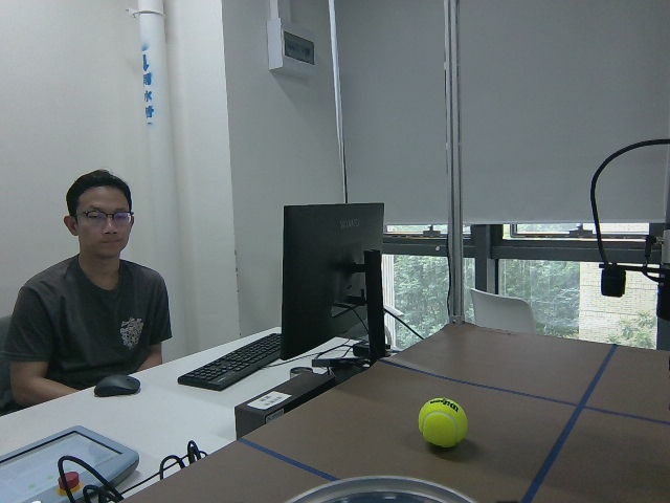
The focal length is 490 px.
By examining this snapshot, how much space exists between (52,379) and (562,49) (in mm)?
2385

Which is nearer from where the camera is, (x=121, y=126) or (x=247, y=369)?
(x=247, y=369)

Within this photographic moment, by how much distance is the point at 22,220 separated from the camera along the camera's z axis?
1979 millimetres

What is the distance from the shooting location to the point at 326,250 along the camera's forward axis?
1091 millimetres

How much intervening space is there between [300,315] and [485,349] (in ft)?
1.42

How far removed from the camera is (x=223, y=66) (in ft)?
6.99

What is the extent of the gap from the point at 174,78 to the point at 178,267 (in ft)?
2.98

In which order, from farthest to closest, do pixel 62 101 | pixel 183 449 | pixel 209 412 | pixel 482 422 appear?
pixel 62 101 → pixel 209 412 → pixel 183 449 → pixel 482 422

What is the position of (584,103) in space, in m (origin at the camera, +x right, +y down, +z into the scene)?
(1.119, -0.673, 2.173)

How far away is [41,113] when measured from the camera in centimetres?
201.4

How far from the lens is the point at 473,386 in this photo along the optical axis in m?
0.90

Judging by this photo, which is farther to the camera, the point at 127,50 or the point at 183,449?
the point at 127,50

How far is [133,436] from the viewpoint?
950 millimetres

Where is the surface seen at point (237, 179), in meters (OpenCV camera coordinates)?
(-0.447, -0.337, 2.219)

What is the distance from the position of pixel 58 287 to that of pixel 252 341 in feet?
1.92

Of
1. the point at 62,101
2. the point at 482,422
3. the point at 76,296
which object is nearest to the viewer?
the point at 482,422

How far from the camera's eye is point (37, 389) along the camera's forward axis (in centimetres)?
130.3

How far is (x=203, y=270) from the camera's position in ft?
7.74

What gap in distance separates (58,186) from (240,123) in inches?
32.47

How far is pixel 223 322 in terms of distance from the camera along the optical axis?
2.33m

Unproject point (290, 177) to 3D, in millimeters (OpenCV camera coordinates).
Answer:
(-227, -388, 2486)

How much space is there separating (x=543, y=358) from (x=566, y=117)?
62.25 inches

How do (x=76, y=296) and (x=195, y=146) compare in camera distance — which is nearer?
(x=76, y=296)
